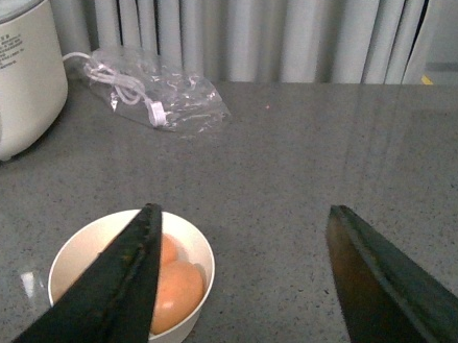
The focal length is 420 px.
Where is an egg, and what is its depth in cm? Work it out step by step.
Location: (178, 297)
Endpoints: (175, 325), (184, 261)
Size in the image = sqrt((184 - 175)**2 + (325 - 261)**2) = 65 px
Physical size ~ 4.5 cm
Depth = focal length * physical size / size in the image = 420 * 4.5 / 65 = 29.1 cm
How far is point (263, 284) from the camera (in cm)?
34.3
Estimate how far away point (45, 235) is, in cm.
39.0
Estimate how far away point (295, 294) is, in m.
0.33
